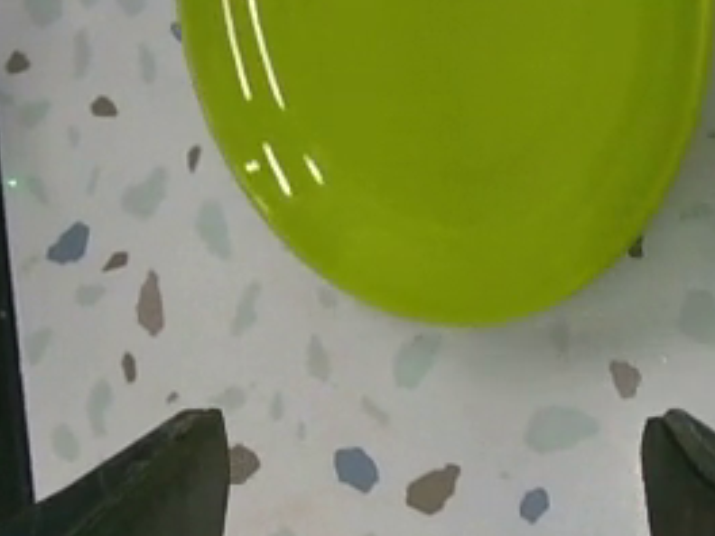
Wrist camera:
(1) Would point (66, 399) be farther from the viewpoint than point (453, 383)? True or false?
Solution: true
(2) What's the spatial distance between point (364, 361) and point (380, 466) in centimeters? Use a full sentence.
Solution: The direct distance between point (364, 361) and point (380, 466) works out to 3.1 cm.
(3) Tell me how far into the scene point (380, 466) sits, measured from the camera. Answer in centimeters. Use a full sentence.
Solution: Point (380, 466) has a depth from the camera of 30.8 cm.
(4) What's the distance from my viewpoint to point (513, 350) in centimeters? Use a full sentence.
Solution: In this image, the depth of point (513, 350) is roughly 28.8 cm.
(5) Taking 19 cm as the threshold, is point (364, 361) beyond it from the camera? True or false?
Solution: true
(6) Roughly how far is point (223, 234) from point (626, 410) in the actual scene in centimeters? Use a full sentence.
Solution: The 3D distance between point (223, 234) and point (626, 410) comes to 14.3 cm.
